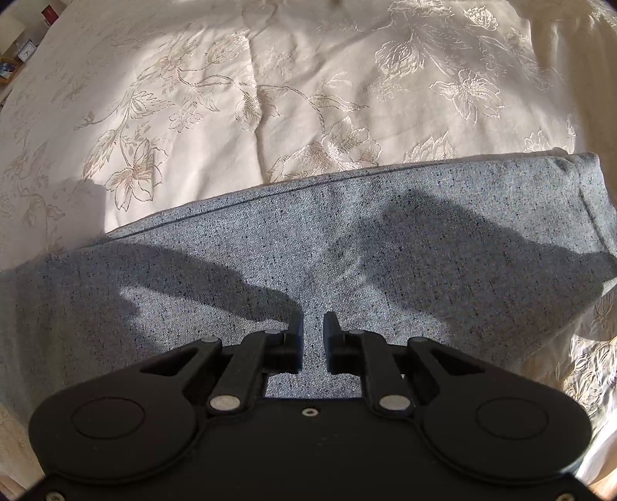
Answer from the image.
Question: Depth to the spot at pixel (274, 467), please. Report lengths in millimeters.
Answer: The spot at pixel (274, 467) sits about 41 millimeters away.

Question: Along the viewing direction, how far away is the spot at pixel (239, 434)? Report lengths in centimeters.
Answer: Depth: 4.9 centimeters.

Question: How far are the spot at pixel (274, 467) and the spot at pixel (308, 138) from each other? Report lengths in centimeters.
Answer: Around 22.8 centimeters, point to point.

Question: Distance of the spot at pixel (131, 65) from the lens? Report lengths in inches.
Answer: About 11.2 inches.

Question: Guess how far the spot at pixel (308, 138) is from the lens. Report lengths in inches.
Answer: Approximately 8.9 inches.

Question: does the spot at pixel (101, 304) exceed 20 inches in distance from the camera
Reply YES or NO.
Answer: NO

